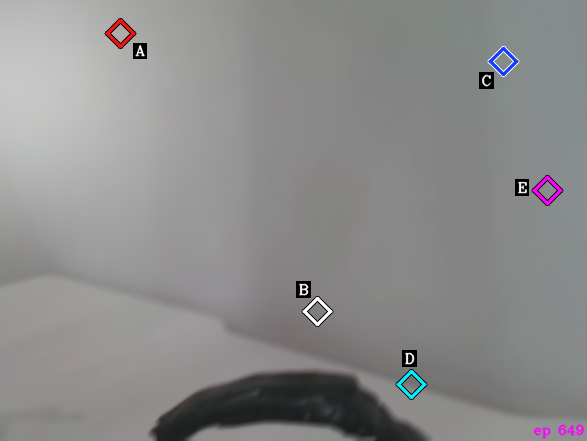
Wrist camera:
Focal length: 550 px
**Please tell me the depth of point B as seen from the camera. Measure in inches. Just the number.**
23.0

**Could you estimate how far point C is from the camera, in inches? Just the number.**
16.7

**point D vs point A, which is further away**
point A

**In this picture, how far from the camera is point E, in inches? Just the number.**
16.7

